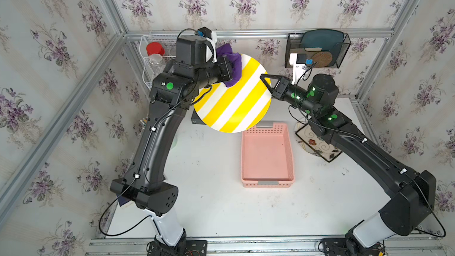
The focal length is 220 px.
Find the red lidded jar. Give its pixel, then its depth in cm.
(152, 48), 92.8 cm
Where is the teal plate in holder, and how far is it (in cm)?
(327, 41), 93.9 cm
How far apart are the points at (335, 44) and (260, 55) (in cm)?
35.1
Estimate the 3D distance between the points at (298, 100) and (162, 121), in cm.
36.1
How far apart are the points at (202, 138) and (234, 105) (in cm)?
45.4
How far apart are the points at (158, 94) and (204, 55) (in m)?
0.137
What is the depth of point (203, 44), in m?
0.477
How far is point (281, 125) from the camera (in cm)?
100.8
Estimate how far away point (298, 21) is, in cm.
96.0
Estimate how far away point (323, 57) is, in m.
0.976
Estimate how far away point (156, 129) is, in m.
0.432
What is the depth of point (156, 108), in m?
0.442
